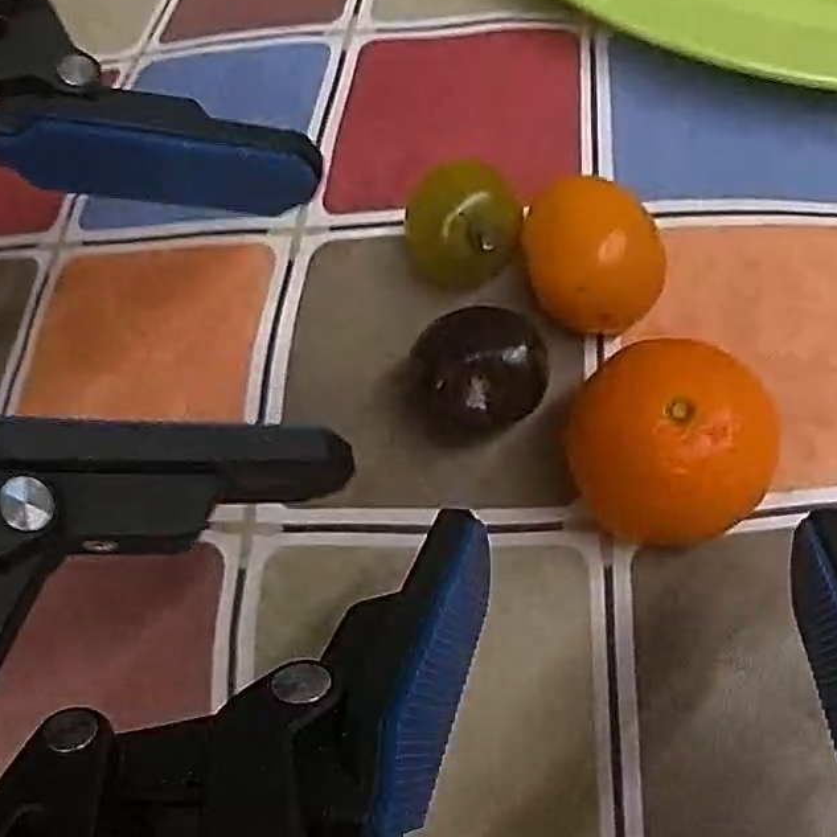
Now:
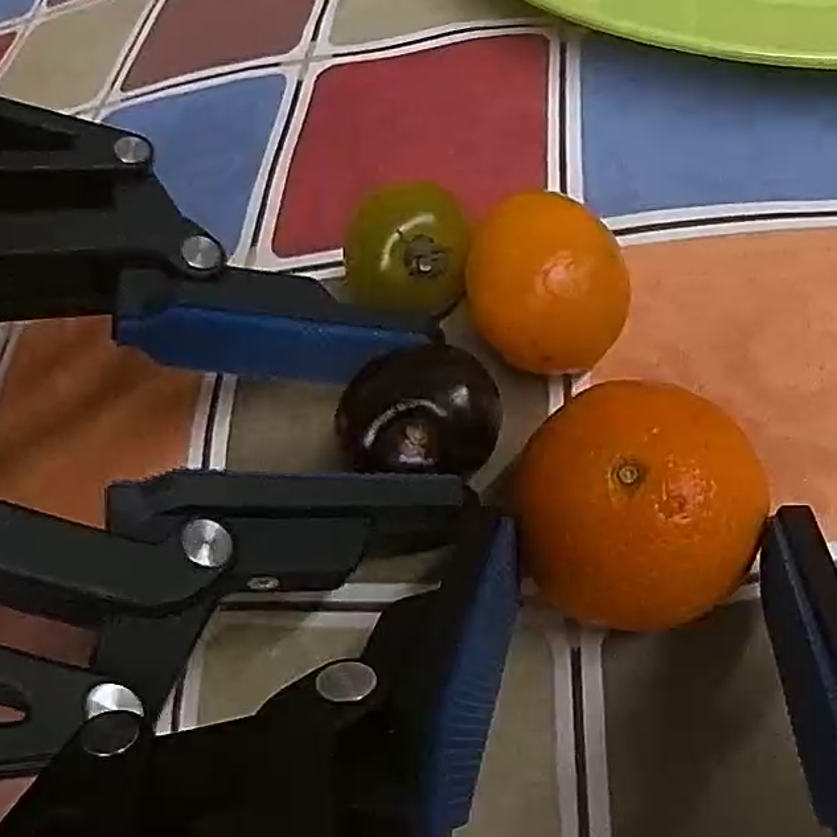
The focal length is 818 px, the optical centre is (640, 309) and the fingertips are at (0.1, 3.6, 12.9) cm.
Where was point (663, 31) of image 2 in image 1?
[685, 40]
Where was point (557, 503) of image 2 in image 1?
[603, 440]
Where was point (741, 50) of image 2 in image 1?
[753, 65]
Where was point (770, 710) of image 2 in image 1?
[781, 633]
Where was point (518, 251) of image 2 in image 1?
[572, 229]
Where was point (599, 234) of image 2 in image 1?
[641, 217]
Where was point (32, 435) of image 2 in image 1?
[80, 357]
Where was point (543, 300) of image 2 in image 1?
[593, 271]
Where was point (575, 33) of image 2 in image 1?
[604, 33]
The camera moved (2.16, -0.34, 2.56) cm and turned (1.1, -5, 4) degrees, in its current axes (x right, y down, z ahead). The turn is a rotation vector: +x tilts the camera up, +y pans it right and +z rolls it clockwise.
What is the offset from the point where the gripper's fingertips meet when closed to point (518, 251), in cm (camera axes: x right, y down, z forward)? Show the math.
Match in image 1: (572, 229)
Lens distortion: small
With the camera's turn undone = (572, 229) rotated by (-1.1, 5, -4) degrees = (639, 248)
Disparity in x = 639 - 518 = 121 px
Pixels from centre = 639 - 640 = -1 px
Depth = (focal length × move right - pixels from centre × move ahead) / disparity = (818 × 2.16 - (-1) × 2.56) / 121 = (1766.88 - (-2.56)) / 121 = 1769.44 / 121 = 14.6 cm
Right of the camera = (x - centre x) × depth / focal length = (518 - 640) × 14.6 / 818 = -2.2 cm
Down from the camera = (y - centre y) × depth / focal length = (251 - 309) × 14.6 / 818 = -1.0 cm
Offset = (right, down, depth) - fingertips = (-2.2, -1.0, 14.6) - (0.1, 3.6, 12.9) = (-2.3, -4.6, 1.7) cm
Between the fingers? no
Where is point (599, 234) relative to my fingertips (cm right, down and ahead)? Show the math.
Match in image 1: (641, 217)
Lens distortion: small
With the camera's turn undone = (641, 217) rotated by (-1.1, 5, -4) degrees = (707, 230)
Disparity in x = 707 - 599 = 108 px
Pixels from centre = 707 - 640 = 67 px
Depth = (focal length × move right - pixels from centre × move ahead) / disparity = (818 × 2.16 - 67 × 2.56) / 108 = (1766.88 - 171.52) / 108 = 1595.36 / 108 = 14.8 cm
Right of the camera = (x - centre x) × depth / focal length = (599 - 640) × 14.8 / 818 = -0.7 cm
Down from the camera = (y - centre y) × depth / focal length = (234 - 309) × 14.8 / 818 = -1.4 cm
Offset = (right, down, depth) - fingertips = (-0.7, -1.4, 14.8) - (0.1, 3.6, 12.9) = (-0.8, -5.0, 1.9) cm
Between the fingers? no
